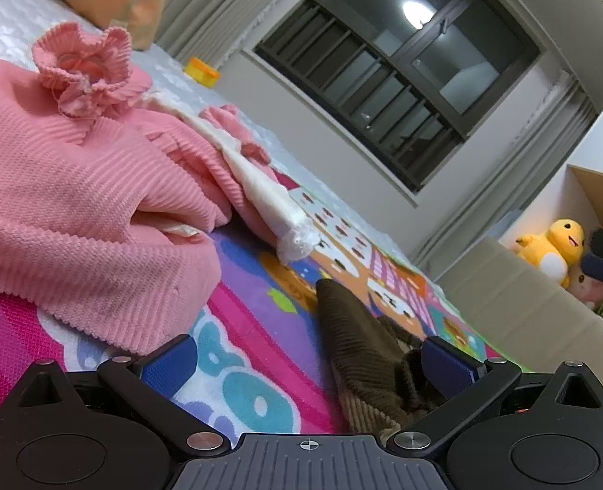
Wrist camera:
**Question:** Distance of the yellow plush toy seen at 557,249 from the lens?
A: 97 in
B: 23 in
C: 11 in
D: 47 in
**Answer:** D

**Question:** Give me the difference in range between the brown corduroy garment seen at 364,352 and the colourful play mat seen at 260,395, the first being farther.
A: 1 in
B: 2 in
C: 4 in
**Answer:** B

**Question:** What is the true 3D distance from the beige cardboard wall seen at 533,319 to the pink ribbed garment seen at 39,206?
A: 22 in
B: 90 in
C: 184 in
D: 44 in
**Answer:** D

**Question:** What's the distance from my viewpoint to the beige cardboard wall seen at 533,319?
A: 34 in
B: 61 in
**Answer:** A

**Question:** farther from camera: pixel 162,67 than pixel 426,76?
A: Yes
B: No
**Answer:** B

